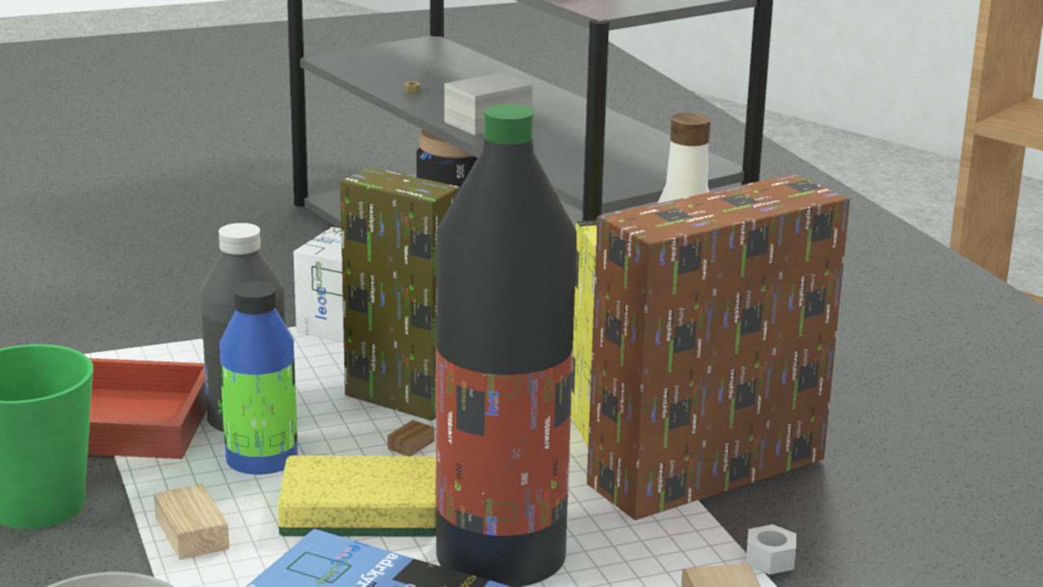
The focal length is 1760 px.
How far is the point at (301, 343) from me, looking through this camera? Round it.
1.5 metres.
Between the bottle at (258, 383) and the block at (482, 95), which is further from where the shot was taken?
The block.
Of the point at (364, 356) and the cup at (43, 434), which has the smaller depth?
The cup at (43, 434).
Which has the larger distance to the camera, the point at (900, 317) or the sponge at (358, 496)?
The point at (900, 317).
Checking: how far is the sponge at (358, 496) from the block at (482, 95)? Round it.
0.4 metres.
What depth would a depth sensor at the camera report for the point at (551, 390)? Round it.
1.1 metres.
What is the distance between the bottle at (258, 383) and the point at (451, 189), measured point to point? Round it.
0.2 metres.
